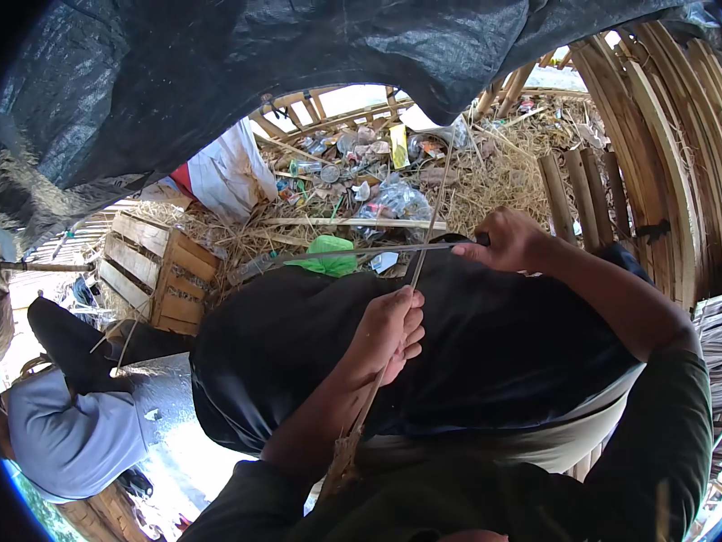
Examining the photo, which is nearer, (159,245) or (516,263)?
(516,263)

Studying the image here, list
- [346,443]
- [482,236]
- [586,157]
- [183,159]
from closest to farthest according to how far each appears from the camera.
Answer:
[346,443] < [482,236] < [586,157] < [183,159]

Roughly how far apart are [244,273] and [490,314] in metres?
0.899

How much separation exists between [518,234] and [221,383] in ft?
1.514

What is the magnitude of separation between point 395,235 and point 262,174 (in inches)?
21.02

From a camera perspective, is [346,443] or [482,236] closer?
[346,443]

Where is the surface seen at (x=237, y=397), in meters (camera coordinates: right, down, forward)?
(-0.182, 0.181, 0.342)

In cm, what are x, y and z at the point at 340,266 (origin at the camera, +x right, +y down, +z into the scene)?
(-7.1, -1.6, 97.8)

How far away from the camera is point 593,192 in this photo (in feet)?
1.526

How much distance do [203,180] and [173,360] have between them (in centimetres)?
50.5

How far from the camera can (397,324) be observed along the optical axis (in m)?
0.297

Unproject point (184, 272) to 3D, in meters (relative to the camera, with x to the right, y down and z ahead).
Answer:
(-0.822, 0.010, 1.099)

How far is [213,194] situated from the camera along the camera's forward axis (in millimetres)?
785

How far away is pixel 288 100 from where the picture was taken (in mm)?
690

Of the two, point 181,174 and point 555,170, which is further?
point 181,174

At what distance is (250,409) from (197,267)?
31.89 inches

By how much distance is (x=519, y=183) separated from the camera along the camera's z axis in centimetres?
91.9

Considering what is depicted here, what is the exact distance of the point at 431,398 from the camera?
0.349 m

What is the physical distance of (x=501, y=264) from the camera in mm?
336

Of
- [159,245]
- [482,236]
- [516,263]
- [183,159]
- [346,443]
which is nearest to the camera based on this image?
[346,443]

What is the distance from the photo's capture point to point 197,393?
0.379 meters

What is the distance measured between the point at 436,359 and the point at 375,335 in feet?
0.443

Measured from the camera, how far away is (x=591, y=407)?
24.3 centimetres
